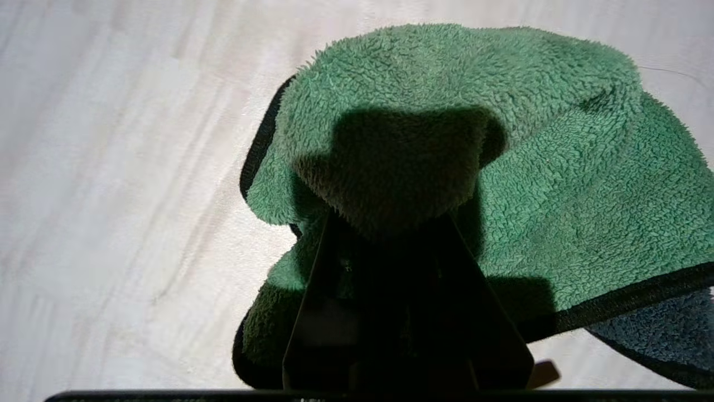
Q: Find the depth of the point at (666, 46). Use inches.
A: 6
Q: What distance separates the point at (695, 224) from the camera (inches)?
A: 4
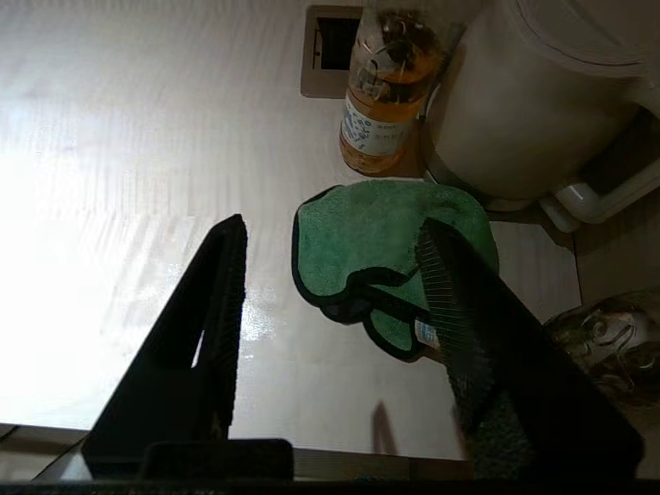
Q: Find the depth of the point at (553, 269). Use inches.
A: 17
Q: What distance separates the point at (567, 168) from the camera (inches)?
A: 14
